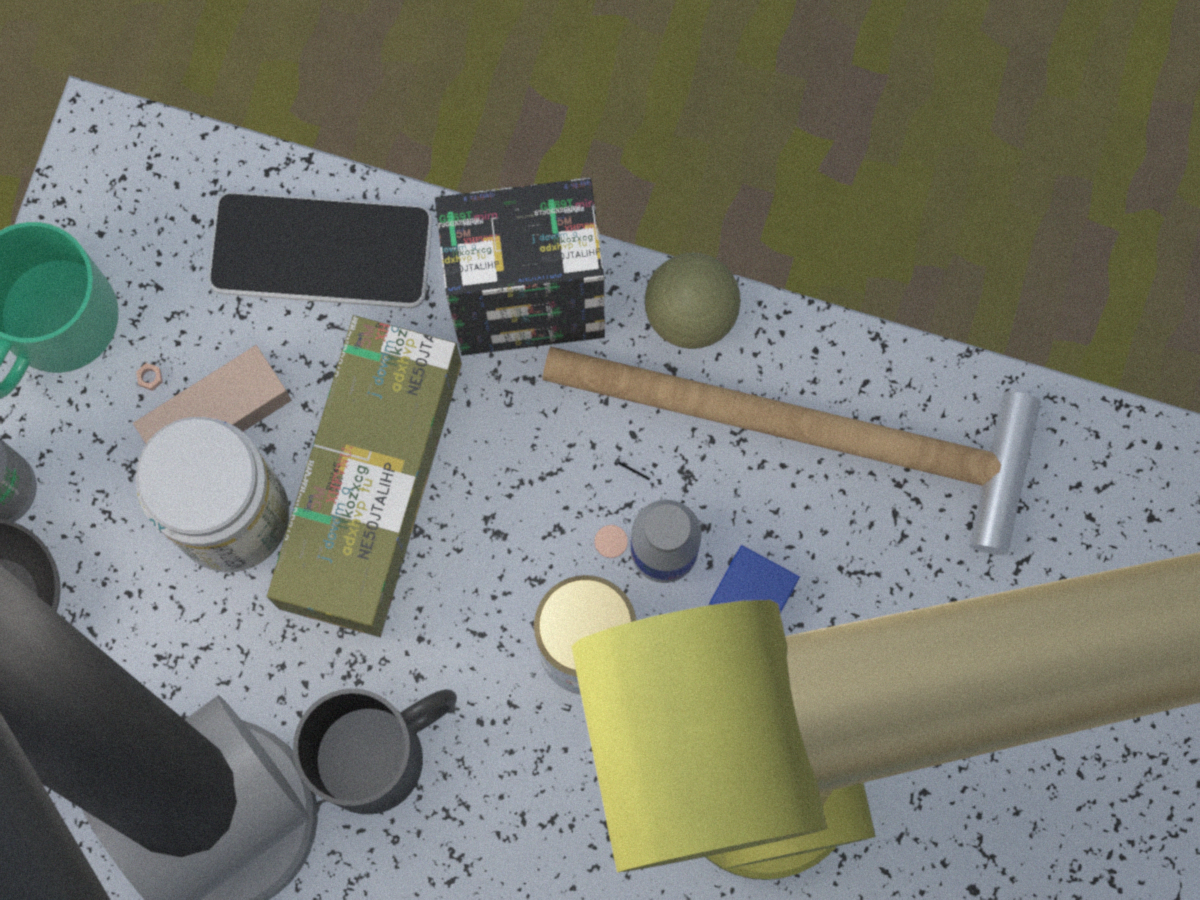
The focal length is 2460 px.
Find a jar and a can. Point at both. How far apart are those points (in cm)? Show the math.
Jar: pixel (212, 494), depth ≈ 155.5 cm
Can: pixel (575, 620), depth ≈ 156.8 cm
Difference in the image plane ≈ 24.3 cm
Depth difference = 156.8 − 155.5 = 1.3 cm
Total distance = √(difference in the image plane² + depth difference²) = √(24.3² + 1.3²) = 24.3 cm
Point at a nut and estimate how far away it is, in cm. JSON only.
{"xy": [146, 369], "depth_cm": 172.0}
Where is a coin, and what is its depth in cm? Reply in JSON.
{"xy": [611, 541], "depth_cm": 169.9}
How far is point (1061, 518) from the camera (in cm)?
170.3
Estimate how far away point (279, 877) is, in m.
1.623
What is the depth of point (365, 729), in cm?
167.3
